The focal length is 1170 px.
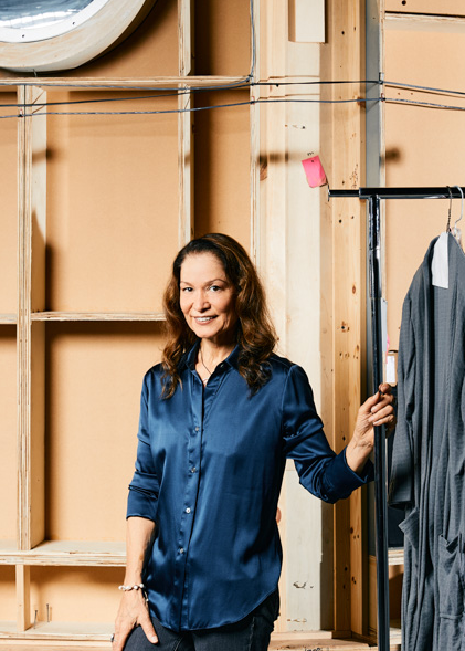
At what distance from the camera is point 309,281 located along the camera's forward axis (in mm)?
3389

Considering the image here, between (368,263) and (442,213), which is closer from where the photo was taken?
(368,263)

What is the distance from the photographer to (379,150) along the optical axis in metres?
3.31

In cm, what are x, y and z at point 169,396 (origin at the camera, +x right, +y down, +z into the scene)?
(-15, 17, 279)

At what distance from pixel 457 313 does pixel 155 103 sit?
152cm

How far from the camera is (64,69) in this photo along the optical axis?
3548 millimetres

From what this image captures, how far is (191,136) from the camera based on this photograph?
3.52 meters

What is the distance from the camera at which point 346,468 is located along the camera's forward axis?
2.67 metres

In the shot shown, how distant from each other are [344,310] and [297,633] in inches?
36.2

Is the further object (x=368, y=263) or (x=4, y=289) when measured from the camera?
(x=4, y=289)

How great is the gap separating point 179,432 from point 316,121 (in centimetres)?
110

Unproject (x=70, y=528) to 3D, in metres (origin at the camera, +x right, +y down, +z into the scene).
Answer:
(-0.50, 0.63, 3.63)

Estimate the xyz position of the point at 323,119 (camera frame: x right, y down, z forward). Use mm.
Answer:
(261, -592, 3381)

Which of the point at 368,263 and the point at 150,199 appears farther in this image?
the point at 150,199

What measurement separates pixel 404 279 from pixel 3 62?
4.52 ft

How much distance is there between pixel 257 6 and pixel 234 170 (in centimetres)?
52

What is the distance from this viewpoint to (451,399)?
245cm

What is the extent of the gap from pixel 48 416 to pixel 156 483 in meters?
0.95

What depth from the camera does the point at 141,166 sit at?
3.64 meters

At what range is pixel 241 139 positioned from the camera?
11.9ft

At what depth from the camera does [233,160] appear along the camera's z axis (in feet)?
11.9
